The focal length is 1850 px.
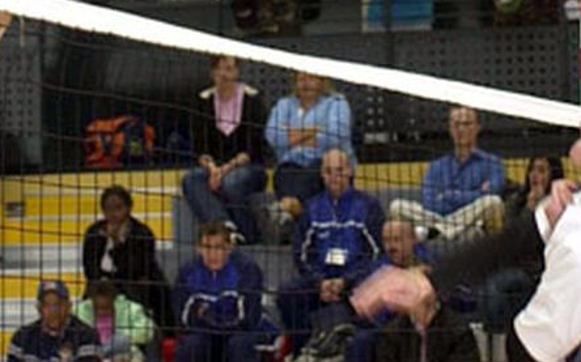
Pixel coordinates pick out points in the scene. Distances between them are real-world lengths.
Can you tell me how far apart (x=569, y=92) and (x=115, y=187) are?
14.2 feet

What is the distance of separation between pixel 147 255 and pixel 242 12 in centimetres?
358

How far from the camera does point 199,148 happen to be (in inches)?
464

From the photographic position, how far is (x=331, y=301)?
9.33m

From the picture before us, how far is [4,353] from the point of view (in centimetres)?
937

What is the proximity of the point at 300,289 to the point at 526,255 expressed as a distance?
10.8 feet

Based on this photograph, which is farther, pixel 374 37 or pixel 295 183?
pixel 374 37

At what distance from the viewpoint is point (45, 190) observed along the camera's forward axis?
42.0 ft

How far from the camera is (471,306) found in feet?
32.3

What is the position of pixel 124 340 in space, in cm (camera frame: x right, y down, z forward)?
(-87, 84, 973)

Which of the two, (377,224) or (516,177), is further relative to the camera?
(516,177)

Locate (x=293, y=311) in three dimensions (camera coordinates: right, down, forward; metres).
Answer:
(0.02, 0.71, 10.02)

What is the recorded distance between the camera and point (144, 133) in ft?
38.6

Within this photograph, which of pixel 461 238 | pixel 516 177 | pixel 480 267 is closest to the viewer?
pixel 480 267

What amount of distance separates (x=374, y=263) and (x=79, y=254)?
316 centimetres

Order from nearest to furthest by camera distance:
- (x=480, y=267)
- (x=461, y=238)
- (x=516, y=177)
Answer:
1. (x=480, y=267)
2. (x=461, y=238)
3. (x=516, y=177)

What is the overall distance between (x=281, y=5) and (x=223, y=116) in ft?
5.76

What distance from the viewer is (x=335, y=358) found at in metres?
9.60

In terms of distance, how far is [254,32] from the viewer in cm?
1304

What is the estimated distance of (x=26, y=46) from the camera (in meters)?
13.3

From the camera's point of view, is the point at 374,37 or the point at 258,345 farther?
the point at 374,37

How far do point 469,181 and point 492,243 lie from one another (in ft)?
14.8

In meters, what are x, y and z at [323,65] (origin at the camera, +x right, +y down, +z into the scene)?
(0.10, -0.36, 5.80)
